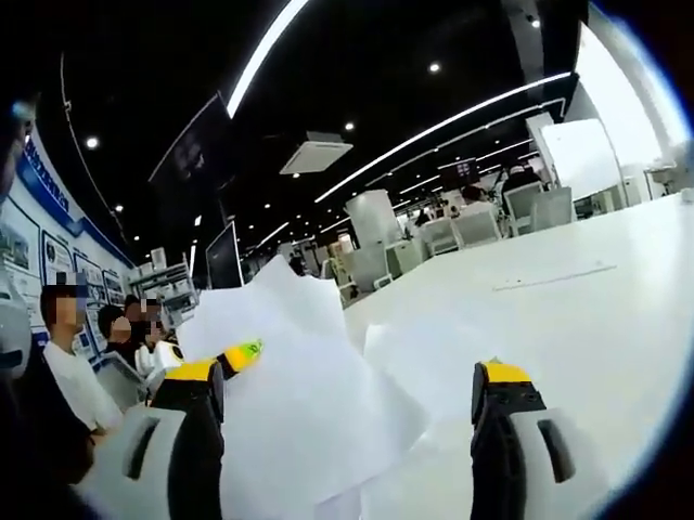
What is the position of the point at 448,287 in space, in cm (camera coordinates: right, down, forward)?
(26.5, 6.4, 55.8)

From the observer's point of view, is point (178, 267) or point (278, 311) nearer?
point (278, 311)

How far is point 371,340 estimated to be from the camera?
42.1 cm

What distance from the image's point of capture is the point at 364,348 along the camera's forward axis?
0.397 metres

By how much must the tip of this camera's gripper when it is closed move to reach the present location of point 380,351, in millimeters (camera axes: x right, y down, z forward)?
(44, 94, 236)

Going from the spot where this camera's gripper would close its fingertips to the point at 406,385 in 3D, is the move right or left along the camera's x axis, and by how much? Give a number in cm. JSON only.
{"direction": "right", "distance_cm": 6.0}

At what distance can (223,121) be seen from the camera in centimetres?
56.9

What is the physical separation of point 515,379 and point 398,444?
137 mm

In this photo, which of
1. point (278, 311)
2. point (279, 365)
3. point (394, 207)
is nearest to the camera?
point (279, 365)

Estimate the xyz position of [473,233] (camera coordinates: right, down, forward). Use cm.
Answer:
(125.1, -29.6, 201.9)

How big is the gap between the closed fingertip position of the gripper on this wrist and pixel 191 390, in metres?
0.097

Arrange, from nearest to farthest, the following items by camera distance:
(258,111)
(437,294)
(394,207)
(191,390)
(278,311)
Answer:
(191,390) → (278,311) → (437,294) → (258,111) → (394,207)

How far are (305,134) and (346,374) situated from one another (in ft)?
10.974

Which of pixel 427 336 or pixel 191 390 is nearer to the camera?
pixel 191 390

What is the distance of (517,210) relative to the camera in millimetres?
1762

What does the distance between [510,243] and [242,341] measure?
0.942m

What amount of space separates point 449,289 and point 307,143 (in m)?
2.930

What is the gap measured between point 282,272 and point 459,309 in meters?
0.331

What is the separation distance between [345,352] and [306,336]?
53 mm

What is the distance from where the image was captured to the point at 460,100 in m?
2.863

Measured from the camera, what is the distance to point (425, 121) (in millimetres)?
3495

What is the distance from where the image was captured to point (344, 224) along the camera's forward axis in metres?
5.305

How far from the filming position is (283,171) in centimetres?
334.7

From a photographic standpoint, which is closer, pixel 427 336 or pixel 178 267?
pixel 427 336

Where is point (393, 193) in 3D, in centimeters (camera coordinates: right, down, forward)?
(112.4, -172.5, 539.1)

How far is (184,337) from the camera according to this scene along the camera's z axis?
0.242 m

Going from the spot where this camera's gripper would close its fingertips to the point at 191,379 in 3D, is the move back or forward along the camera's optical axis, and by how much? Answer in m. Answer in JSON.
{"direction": "back", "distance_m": 0.053}
